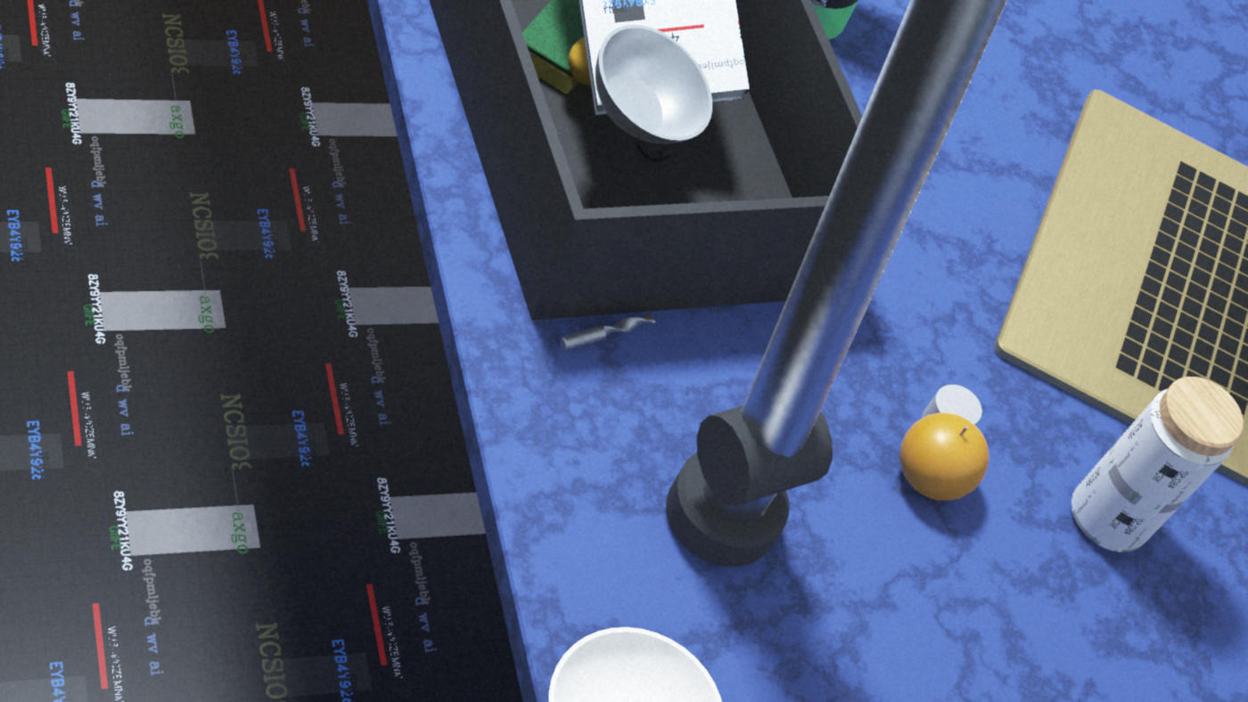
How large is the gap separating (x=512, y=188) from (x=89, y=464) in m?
1.015

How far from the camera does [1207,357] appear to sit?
1.695 metres

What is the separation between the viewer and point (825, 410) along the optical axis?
5.132ft

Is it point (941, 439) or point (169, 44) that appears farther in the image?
point (169, 44)

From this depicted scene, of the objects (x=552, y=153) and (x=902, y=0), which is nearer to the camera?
(x=552, y=153)

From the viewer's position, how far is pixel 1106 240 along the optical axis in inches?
68.60

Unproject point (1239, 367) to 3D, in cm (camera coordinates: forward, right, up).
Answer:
(170.0, 50.1, -1.3)

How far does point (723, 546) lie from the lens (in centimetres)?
143.1

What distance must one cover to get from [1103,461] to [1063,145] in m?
0.380

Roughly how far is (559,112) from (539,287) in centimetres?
20.4

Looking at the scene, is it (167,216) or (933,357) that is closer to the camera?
(933,357)

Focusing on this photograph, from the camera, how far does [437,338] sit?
262.5 cm

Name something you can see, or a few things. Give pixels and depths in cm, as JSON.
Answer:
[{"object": "jar", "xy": [1157, 463], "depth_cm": 147.7}, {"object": "laptop", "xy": [1137, 270], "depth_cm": 173.2}]

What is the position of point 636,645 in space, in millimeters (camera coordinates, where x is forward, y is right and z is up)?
(1375, 9, -194)

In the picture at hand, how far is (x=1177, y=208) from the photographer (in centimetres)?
178.9

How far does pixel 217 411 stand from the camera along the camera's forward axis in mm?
2470

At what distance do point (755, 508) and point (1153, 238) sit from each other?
530 mm

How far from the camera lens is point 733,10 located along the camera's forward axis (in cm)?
160.8
